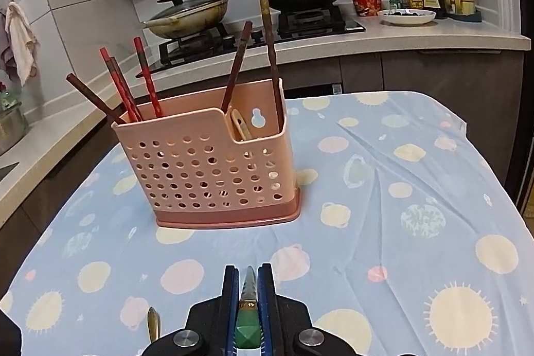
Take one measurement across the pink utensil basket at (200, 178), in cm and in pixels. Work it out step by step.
True span ≈ 16.0 cm
Opposite edges: (194, 92), (217, 228)
Span in pixels = sqrt((217 - 194)^2 + (228 - 92)^2) = 138 px
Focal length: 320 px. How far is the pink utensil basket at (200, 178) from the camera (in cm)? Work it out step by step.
Depth = focal length * true span / span in pixels = 320 * 16.0 / 138 = 37.1 cm
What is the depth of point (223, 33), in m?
1.151
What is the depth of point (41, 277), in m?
0.370
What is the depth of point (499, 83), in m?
0.715
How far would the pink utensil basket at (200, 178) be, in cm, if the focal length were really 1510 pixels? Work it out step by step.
Depth = focal length * true span / span in pixels = 1510 * 16.0 / 138 = 175.1 cm
